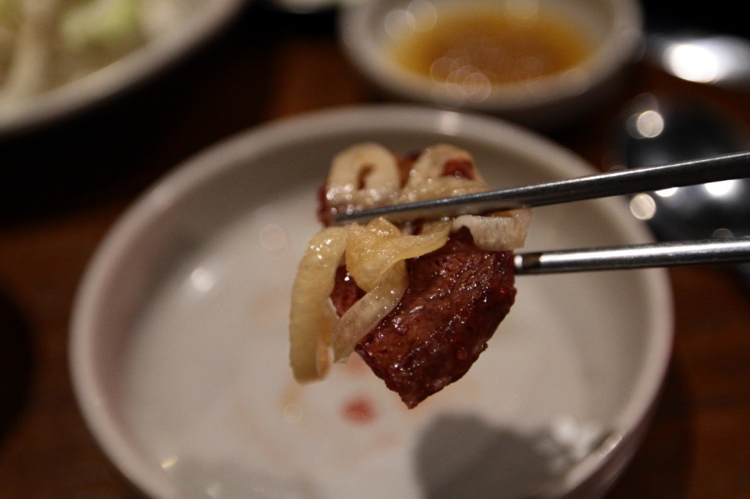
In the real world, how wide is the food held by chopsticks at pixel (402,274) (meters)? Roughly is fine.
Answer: 0.04
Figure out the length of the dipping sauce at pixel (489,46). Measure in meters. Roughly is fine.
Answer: 0.07
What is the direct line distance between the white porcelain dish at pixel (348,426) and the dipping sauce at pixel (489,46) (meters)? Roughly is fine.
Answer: 0.16
